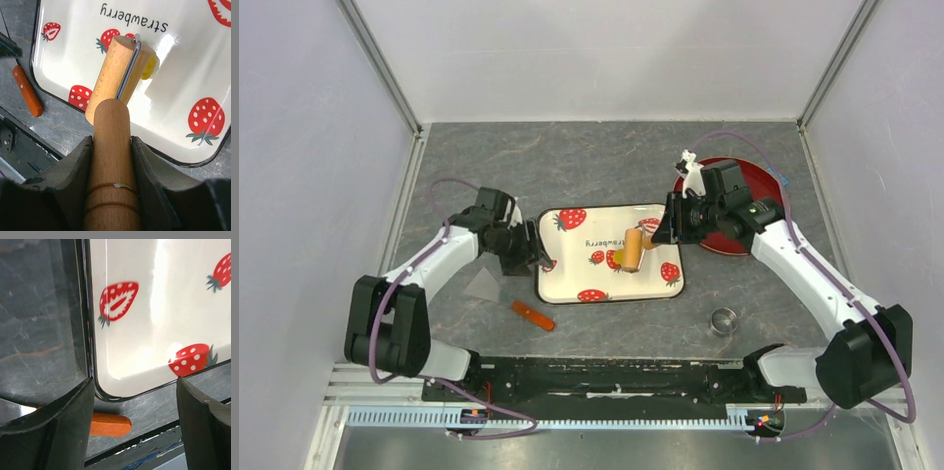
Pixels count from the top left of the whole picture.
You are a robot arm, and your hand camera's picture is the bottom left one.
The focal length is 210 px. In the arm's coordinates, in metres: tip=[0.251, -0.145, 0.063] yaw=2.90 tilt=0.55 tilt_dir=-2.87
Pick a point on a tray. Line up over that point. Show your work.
Tray: pixel (148, 335)
Going straight down, the gripper lands at: (106, 344)
Offset right in the image ≈ 0.044 m
Offset up in the image ≈ -0.004 m
Image right, in the arm's axes = (cos(yaw), sin(yaw)) = (cos(2.90), sin(2.90)) = (-0.971, 0.239)
Image up, in the arm's axes = (-sin(yaw), cos(yaw)) = (-0.239, -0.971)
Move = offset right · image right + offset up · image up = 0.044 · (-0.971, 0.239) + (-0.004) · (-0.239, -0.971) = (-0.042, 0.014) m
Target = tip + move = (0.251, -0.145) + (-0.042, 0.014) = (0.209, -0.131) m
Distance to move = √((-0.042)² + 0.014²) = 0.044 m
Lined up already (within 0.02 m)? 0.044 ≥ 0.02, so no
